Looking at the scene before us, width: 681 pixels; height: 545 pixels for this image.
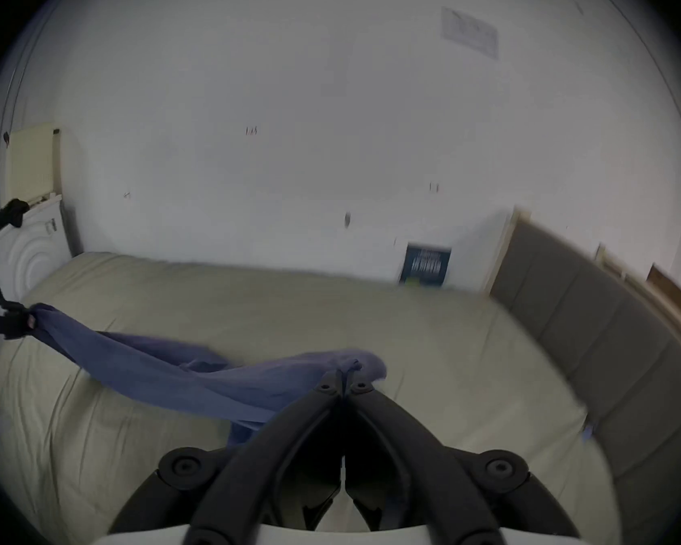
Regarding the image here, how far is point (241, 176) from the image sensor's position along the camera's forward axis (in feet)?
2.291

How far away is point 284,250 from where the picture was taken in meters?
0.821

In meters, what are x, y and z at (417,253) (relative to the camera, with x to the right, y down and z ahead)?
(0.280, -0.070, 0.806)

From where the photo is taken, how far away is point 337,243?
804 mm

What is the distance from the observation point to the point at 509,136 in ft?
1.878

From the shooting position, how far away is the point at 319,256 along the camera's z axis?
0.830 meters

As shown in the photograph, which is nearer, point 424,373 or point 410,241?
point 424,373

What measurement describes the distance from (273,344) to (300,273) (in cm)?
32.7

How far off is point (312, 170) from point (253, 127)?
25.2 centimetres

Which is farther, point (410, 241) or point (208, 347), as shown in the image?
point (410, 241)

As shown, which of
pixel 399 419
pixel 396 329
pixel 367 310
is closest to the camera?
pixel 399 419

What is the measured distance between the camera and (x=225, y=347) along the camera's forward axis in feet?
1.413

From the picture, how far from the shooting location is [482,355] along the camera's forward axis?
0.449 m

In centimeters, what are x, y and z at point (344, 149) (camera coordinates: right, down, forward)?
(1.1, -38.4, 65.4)

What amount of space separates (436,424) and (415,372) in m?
0.119

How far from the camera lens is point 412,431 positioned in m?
0.060

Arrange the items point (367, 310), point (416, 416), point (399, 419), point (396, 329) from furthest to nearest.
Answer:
1. point (367, 310)
2. point (396, 329)
3. point (416, 416)
4. point (399, 419)

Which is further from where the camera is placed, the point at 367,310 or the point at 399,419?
the point at 367,310

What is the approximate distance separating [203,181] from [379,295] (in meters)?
0.736

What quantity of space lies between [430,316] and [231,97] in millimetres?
931

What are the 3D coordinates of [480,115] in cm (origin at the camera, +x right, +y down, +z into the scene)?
(46.0, -52.8, 55.6)

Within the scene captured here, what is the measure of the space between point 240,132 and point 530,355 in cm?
107.3

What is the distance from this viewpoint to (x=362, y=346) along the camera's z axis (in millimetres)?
478
